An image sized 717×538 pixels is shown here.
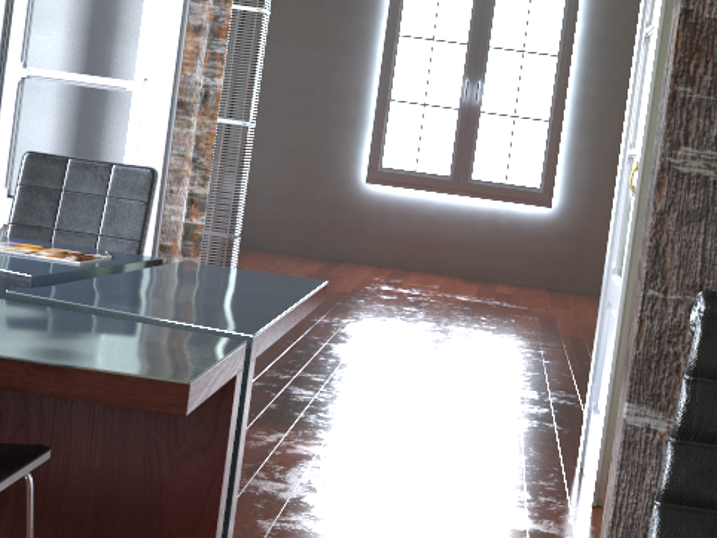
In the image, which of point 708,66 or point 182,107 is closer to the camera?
point 708,66

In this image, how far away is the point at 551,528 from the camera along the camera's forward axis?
158 inches

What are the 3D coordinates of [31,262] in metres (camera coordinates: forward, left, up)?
(3.54, 0.85, 0.02)

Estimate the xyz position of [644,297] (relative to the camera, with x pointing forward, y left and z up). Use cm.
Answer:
(135, -30, -3)

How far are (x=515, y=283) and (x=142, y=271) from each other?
7728mm

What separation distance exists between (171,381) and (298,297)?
124cm

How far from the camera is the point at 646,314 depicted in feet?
4.43

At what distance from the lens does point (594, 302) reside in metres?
10.5

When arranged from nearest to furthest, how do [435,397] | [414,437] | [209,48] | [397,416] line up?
1. [209,48]
2. [414,437]
3. [397,416]
4. [435,397]

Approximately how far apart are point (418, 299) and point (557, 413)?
3517 mm

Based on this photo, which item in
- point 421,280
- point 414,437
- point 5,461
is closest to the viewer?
point 5,461

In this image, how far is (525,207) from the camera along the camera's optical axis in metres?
11.1

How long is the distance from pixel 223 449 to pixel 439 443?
7.69ft

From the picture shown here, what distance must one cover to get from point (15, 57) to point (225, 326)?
2.22 metres

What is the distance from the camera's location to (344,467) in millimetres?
4447

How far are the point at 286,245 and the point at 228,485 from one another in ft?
27.9

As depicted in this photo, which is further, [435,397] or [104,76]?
[435,397]

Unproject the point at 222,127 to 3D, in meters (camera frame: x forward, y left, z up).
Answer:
(4.60, 0.47, 0.50)

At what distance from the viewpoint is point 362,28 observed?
436 inches

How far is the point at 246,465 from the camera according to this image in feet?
14.2

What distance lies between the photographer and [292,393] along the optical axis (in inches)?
218

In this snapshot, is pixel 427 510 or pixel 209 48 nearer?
pixel 427 510

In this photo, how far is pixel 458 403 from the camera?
5.75 m
